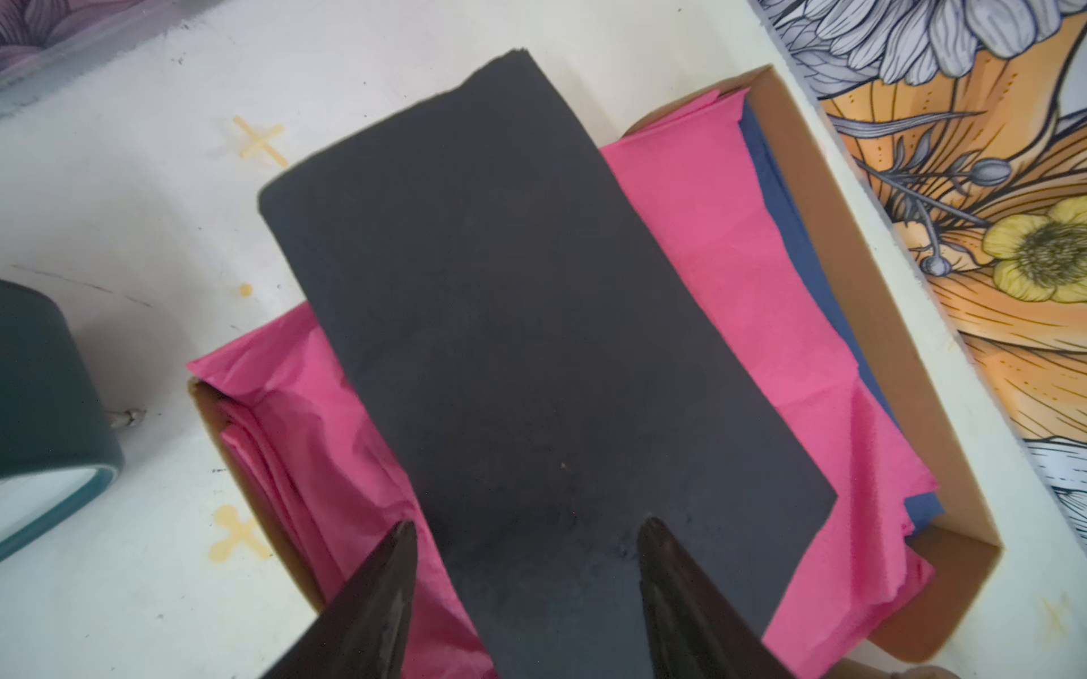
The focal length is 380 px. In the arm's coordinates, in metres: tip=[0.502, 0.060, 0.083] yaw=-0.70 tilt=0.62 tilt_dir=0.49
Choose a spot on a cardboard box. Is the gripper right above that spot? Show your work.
Cardboard box: at (910, 423)
Going straight down, the gripper lands at: (510, 519)
Gap right in the picture ≈ 0.171 m
Gap up in the picture ≈ 0.019 m
Picture right, in the arm's axes = (cos(yaw), sin(yaw)) = (cos(-0.70), sin(-0.70)) = (0.765, -0.644)
Picture up, in the arm's axes = (-sin(yaw), cos(yaw)) = (0.644, 0.765)
Move = gap right × picture right + gap up × picture up = 0.171 × (0.765, -0.644) + 0.019 × (0.644, 0.765) = (0.143, -0.096) m
Goal = tip + move = (0.502, 0.060) + (0.143, -0.096) = (0.645, -0.036) m
Length of the move = √(0.143² + (-0.096)²) = 0.172 m
Lined up (within 0.02 m)? 0.172 ≥ 0.02, so no
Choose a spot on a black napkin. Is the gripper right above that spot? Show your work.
Black napkin: at (530, 323)
Going straight down, the gripper lands at: (510, 519)
Gap right in the picture ≈ 0.007 m
Gap up in the picture ≈ 0.054 m
Picture right, in the arm's axes = (cos(yaw), sin(yaw)) = (cos(-0.70), sin(-0.70)) = (0.765, -0.644)
Picture up, in the arm's axes = (-sin(yaw), cos(yaw)) = (0.644, 0.765)
Move = gap right × picture right + gap up × picture up = 0.007 × (0.765, -0.644) + 0.054 × (0.644, 0.765) = (0.040, 0.037) m
Goal = tip + move = (0.502, 0.060) + (0.040, 0.037) = (0.542, 0.097) m
Length of the move = √(0.040² + 0.037²) = 0.054 m
Lined up (within 0.02 m)? 0.054 ≥ 0.02, so no
